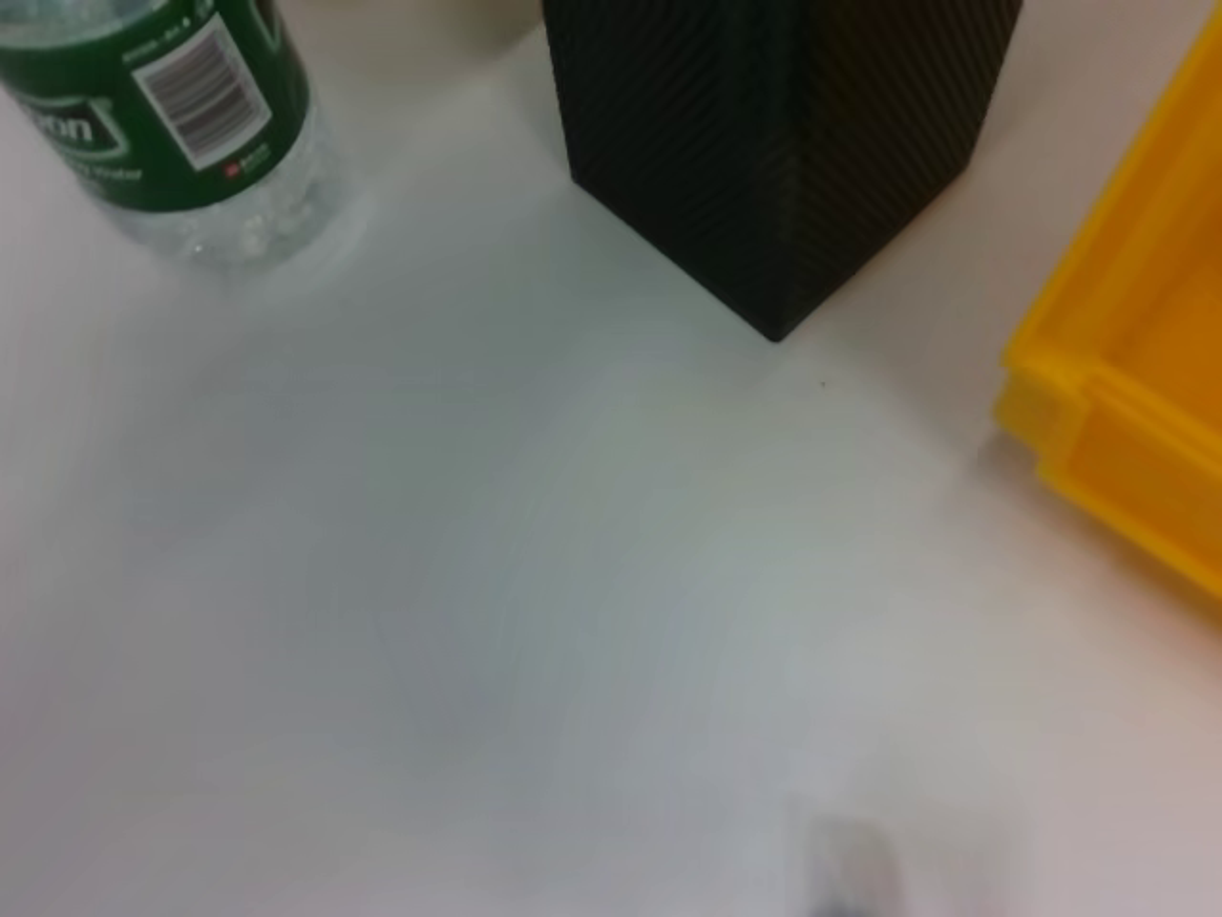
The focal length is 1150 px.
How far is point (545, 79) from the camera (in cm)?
30.6
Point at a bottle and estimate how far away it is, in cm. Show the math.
Location: (176, 104)
Endpoints: (44, 134), (327, 134)
Size in pixels = 327 - 44 = 283 px
True size ≈ 6.3 cm
Distance = focal length × true size / size in pixels = 1150 × 6.3 / 283 = 25.6 cm
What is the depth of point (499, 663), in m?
0.246
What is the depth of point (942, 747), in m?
0.234
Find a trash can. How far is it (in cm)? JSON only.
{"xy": [766, 138], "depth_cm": 20.9}
